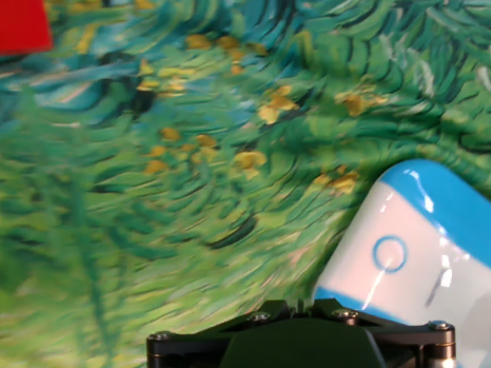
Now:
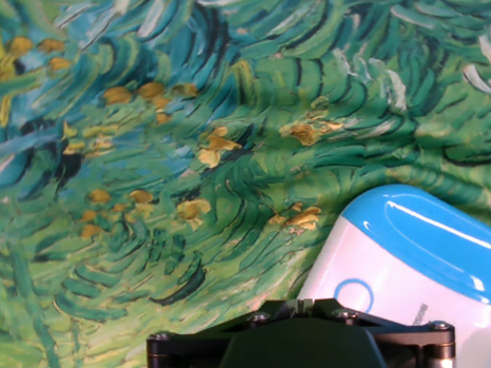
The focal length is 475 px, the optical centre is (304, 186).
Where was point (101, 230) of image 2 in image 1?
[166, 167]
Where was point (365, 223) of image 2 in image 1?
[401, 188]
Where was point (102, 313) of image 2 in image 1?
[152, 251]
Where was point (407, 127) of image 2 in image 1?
[436, 110]
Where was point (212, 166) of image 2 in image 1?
[269, 122]
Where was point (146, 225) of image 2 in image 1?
[209, 168]
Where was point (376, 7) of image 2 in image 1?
[415, 6]
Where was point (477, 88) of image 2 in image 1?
[486, 87]
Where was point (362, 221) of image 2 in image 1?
[400, 187]
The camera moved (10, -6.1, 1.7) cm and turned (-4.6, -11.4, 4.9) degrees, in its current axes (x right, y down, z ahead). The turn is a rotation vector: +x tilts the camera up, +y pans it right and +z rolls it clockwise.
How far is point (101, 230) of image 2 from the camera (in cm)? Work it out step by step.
Same point in image 1: (166, 167)
Lens distortion: small
With the camera's turn undone = (166, 167) rotated by (4.6, 11.4, -4.9) degrees = (261, 137)
Disparity in x = 261 - 101 = 160 px
Pixels from centre = 261 - 304 = -43 px
Depth = (focal length * move right - pixels from centre * move ahead) / disparity = (475 * 10 - (-43) * 1.7) / 160 = (4750 - (-73.1)) / 160 = 4823.1 / 160 = 30.1 cm
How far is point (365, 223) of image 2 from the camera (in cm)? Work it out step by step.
Same point in image 1: (401, 188)
Lens distortion: small
With the camera's turn undone = (401, 188) rotated by (4.6, 11.4, -4.9) degrees = (504, 136)
Disparity in x = 504 - 365 = 139 px
Pixels from centre = 504 - 304 = 200 px
Depth = (focal length * move right - pixels from centre * move ahead) / disparity = (475 * 10 - 200 * 1.7) / 139 = (4750 - 340) / 139 = 4410 / 139 = 31.7 cm
